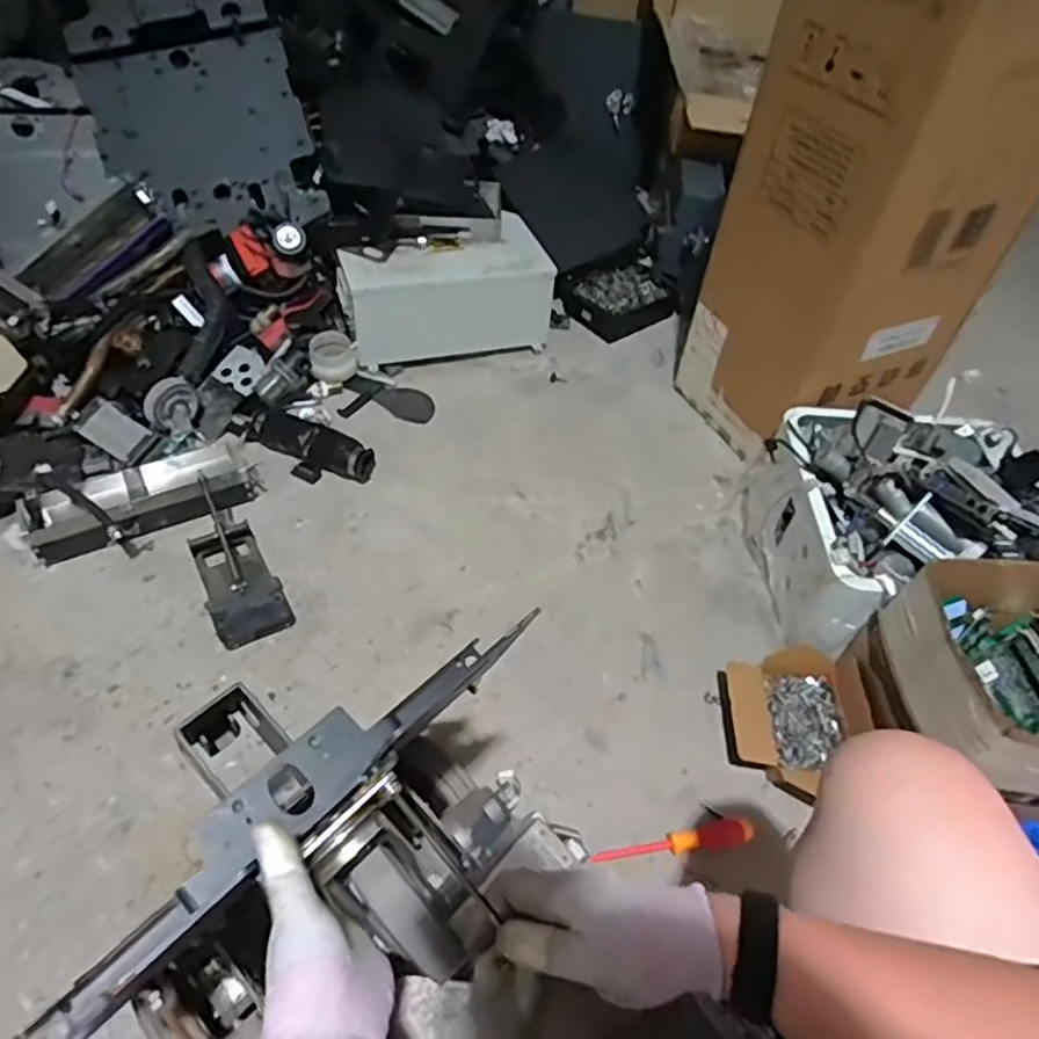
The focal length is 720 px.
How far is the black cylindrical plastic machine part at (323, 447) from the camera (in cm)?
131.9
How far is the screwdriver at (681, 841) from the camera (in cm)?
91.3
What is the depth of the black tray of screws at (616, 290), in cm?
167.3
